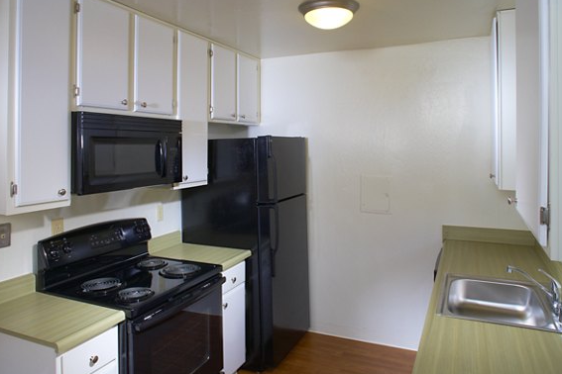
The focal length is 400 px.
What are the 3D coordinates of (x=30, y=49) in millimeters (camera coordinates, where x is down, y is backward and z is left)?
(-563, -1668, 1028)

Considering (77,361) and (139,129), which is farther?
(139,129)

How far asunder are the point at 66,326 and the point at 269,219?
56.5 inches

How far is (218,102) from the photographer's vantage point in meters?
2.89

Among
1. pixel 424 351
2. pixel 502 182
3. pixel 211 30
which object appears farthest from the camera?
pixel 211 30

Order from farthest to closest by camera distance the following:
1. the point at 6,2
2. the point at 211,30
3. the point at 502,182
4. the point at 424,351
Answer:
the point at 211,30, the point at 502,182, the point at 6,2, the point at 424,351

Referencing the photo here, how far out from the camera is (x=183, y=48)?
2.54 metres

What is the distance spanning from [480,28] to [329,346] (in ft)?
8.41

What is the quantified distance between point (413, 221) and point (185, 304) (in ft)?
6.00

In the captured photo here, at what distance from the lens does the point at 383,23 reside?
250 centimetres

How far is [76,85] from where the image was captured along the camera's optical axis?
6.15ft

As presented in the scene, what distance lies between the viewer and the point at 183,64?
2.53 metres

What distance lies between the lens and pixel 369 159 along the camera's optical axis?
10.5ft

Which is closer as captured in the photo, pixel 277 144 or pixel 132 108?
pixel 132 108

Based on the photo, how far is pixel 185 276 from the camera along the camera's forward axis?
2.25 meters

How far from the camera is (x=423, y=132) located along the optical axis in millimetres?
3023

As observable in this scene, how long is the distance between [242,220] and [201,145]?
59 cm

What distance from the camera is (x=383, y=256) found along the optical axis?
3195 mm

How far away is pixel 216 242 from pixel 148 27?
150cm

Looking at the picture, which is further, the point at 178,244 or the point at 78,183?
the point at 178,244

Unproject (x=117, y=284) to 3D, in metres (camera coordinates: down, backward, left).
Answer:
(0.51, -2.11, 0.85)

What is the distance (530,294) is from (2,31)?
261 centimetres

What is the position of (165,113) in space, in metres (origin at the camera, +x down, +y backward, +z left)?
(-0.44, -2.39, 0.68)
